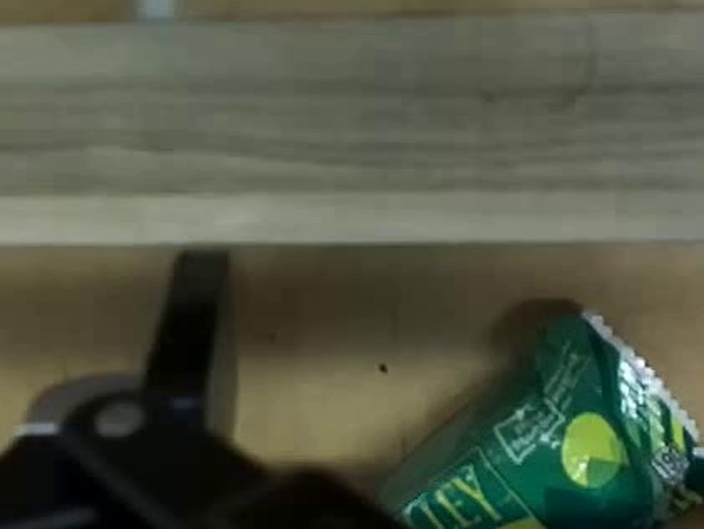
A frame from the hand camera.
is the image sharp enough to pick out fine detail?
Not really, it's soft and fairly dim, so fine detail is lost.
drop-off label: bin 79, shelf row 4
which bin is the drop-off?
The drop-off is bin 79.
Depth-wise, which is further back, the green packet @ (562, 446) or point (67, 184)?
the green packet @ (562, 446)
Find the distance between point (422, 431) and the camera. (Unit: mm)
263 mm
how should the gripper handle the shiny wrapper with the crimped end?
Grip it gently, since the wrapper looks thin and whatever is inside could get crushed.
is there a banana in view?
No, there's no banana in view.
